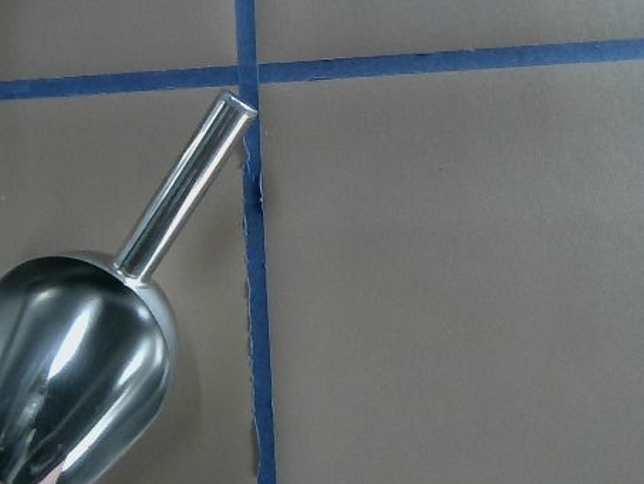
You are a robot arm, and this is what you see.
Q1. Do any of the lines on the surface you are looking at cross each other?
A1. Yes, they do.

Q2. Find the depth of the metal scoop near [64, 385]. Answer in cm. Roughly is fine.
A2. About 31 centimetres

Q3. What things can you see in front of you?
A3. A metal scoop and blue tape on a grey-brown surface.

Q4. How far away from the viewer does the spot at [602, 224] sit? Answer in cm. Roughly is fine.
A4. About 33 centimetres

Q5. Between the spot at [629, 234] and the metal scoop near [64, 385], how far is it? Answer in cm. Roughly is fine.
A5. About 29 centimetres

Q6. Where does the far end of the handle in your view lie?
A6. The scoop's handle ends on the upright strip of blue tape, just below where the two strips cross.

Q7. What is the true 3D distance from the spot at [407, 269] to the spot at [530, 268]? Answer in cm. Roughly is fine.
A7. About 6 centimetres

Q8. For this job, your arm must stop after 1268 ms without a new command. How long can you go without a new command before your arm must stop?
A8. My arm must stop after 1268 ms without a new command.

